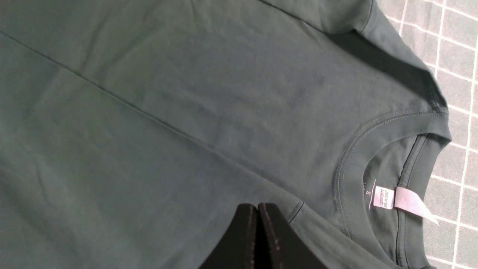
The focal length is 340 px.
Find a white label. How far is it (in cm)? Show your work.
Pixel: (388, 198)
Opposite edges: (373, 195), (393, 199)
Apparent size = √((393 - 373)² + (199 - 195)²) = 20 px
Actual size ≈ 2.1 cm
Distance = focal length · actual size / apparent size = 340 · 2.1 / 20 = 35.7 cm
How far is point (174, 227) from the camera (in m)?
0.299
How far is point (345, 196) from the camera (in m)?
0.331
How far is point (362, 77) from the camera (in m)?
0.363
